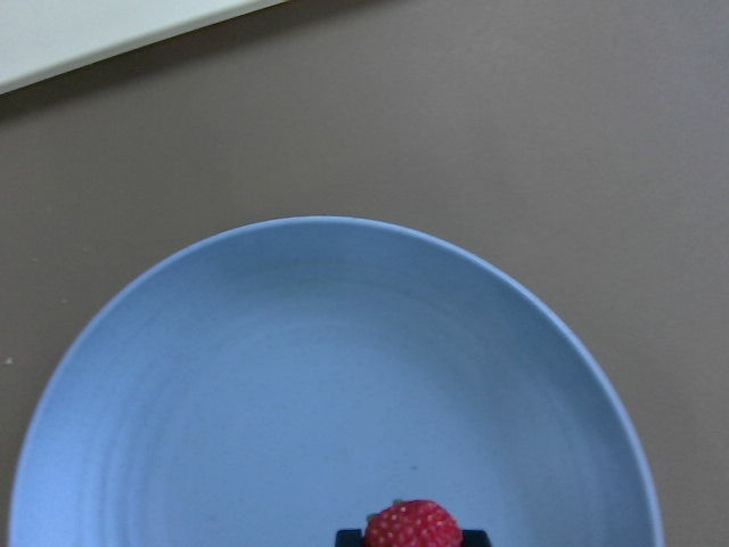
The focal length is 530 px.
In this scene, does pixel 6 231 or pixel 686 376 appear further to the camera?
pixel 6 231

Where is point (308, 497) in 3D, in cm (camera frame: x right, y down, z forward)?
(-2.3, 8.9, 20.7)

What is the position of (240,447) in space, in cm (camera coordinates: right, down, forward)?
(-5.0, 7.1, 21.2)

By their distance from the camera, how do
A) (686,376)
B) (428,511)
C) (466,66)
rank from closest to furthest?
(428,511), (686,376), (466,66)

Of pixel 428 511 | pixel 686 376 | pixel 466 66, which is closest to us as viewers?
pixel 428 511

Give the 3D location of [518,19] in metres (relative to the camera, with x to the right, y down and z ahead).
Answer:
(0.065, -0.108, 0.225)

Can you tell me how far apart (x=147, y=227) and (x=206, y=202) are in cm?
2.8

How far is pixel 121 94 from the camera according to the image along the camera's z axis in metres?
0.238

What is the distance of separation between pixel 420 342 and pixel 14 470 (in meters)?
0.181

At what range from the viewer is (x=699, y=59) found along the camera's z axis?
0.216 meters

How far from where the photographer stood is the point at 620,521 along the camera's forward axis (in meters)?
0.187

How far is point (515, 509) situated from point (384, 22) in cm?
20.8

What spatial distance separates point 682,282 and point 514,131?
90 mm

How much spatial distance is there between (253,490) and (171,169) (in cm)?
14.0

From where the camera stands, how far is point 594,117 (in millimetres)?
217

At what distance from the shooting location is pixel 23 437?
0.224 meters

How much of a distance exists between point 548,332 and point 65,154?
221 mm

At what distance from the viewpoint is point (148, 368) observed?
0.695 ft

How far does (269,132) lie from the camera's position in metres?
0.230

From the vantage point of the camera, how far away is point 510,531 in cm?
19.9

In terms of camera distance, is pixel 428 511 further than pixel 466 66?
No

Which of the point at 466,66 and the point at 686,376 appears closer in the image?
the point at 686,376

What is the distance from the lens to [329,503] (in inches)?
8.13
